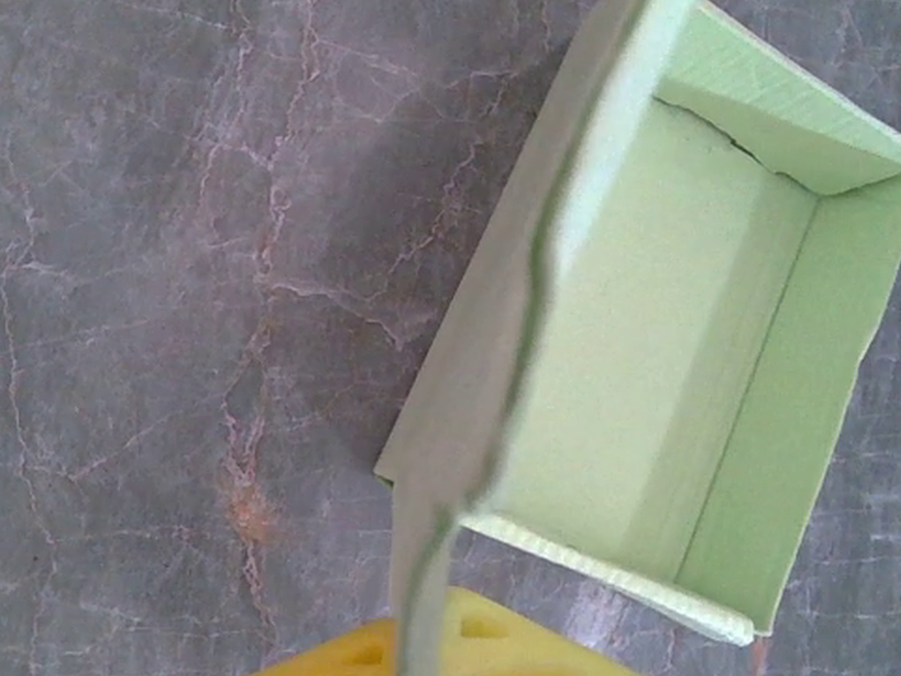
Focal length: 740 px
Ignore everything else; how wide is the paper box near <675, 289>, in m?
The width of the paper box near <675, 289> is 0.112 metres.
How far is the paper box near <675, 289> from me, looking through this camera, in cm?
From the viewpoint of this photo, the paper box near <675, 289> is 23.1 centimetres away.
